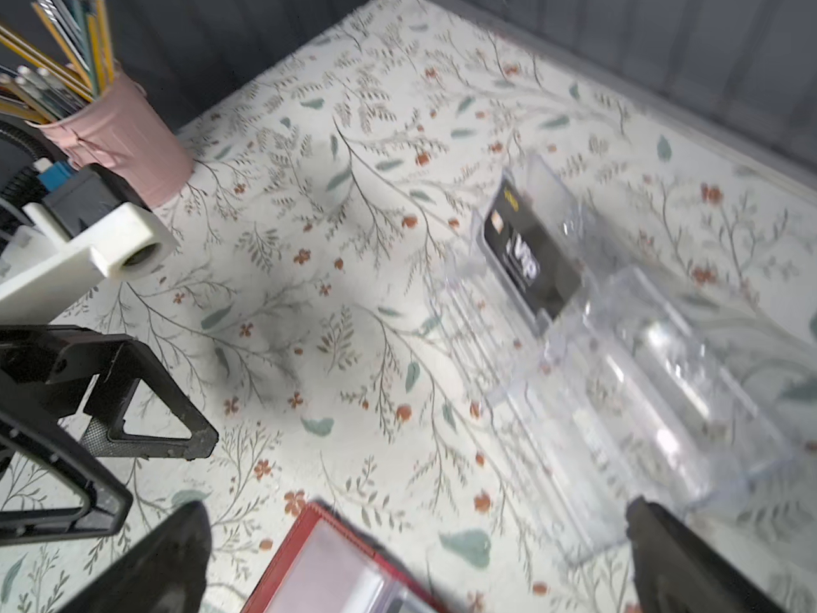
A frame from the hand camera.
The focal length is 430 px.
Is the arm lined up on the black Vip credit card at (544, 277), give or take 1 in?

No.

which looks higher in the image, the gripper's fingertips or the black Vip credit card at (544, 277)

The black Vip credit card at (544, 277).

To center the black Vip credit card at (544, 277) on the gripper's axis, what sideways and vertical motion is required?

0.068 m right, 0.022 m down.

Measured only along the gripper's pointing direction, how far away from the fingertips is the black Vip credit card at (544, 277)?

0.169 m.

